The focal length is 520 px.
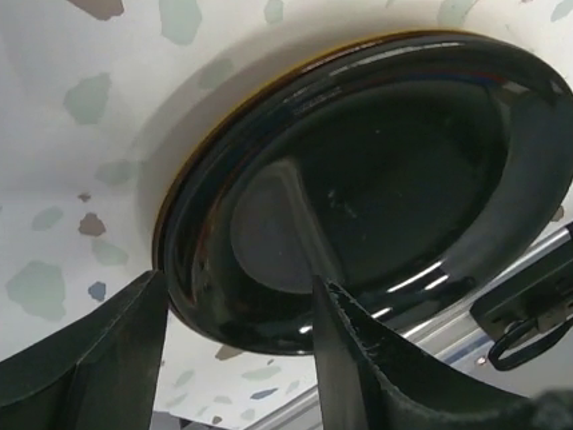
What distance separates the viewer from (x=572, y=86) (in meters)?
0.202

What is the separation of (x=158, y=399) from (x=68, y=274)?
0.112 meters

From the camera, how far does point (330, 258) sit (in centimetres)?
20.8

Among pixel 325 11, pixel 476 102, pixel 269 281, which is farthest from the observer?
pixel 269 281

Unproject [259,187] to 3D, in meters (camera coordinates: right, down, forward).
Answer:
(-0.009, -0.009, 0.171)

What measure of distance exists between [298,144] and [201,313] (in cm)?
7.3

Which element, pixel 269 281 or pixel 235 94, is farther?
pixel 269 281

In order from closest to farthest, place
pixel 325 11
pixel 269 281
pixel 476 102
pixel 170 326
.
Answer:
1. pixel 325 11
2. pixel 476 102
3. pixel 269 281
4. pixel 170 326

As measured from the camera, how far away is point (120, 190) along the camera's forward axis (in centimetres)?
16.6

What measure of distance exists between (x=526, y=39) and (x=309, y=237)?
10.2 cm

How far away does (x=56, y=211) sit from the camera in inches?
6.44

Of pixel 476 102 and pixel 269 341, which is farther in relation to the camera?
pixel 269 341

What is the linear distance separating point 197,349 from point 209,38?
15.6 centimetres

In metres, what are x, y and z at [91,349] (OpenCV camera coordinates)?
(-0.033, 0.023, 0.088)

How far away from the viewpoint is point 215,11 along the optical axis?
13.5cm

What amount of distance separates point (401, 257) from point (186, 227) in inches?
4.27

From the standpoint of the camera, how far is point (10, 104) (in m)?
0.134

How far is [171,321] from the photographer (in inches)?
8.83

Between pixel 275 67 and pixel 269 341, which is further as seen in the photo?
pixel 269 341

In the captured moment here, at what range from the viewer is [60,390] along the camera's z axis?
0.069 meters

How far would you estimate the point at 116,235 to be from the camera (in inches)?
7.05

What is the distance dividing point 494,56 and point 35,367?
14.0 centimetres

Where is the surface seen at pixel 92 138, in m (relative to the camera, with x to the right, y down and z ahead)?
(-0.057, -0.022, 0.149)
